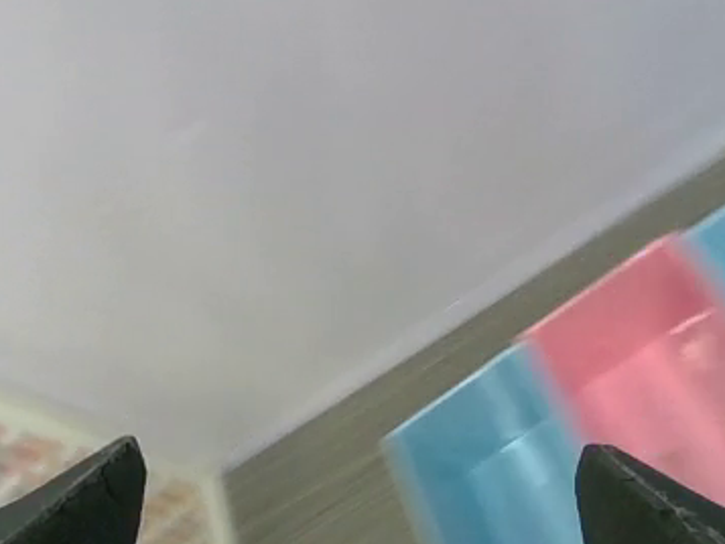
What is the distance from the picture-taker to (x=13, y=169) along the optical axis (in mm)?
309

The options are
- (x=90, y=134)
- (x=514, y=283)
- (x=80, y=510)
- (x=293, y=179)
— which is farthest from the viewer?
(x=514, y=283)

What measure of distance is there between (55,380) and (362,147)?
0.634ft

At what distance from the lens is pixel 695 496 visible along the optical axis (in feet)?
0.363

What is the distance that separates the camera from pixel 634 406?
1.176 ft

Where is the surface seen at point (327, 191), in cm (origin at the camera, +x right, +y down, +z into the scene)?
(-1.5, -3.5, 36.0)

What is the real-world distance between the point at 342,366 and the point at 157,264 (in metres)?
0.135

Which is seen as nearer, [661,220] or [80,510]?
[80,510]

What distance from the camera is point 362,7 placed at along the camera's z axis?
302mm

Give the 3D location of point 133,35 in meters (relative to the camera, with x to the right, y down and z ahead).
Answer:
(-0.079, -0.081, 0.286)

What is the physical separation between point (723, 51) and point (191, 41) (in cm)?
23.6

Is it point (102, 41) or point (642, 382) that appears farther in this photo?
point (642, 382)

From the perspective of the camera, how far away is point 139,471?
0.476 ft

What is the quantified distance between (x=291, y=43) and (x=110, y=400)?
220 mm

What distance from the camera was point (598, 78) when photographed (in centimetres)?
35.6

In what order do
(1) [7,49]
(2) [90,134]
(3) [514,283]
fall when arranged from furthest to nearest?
(3) [514,283], (2) [90,134], (1) [7,49]

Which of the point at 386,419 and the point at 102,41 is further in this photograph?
the point at 386,419

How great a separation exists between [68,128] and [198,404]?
0.191 metres

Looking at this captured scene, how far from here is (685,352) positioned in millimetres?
357

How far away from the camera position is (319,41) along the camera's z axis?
0.308 metres

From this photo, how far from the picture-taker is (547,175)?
0.391 m

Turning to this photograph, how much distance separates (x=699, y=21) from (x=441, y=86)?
11.7 cm

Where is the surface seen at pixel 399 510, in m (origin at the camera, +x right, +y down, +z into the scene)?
(0.019, 0.126, 0.410)
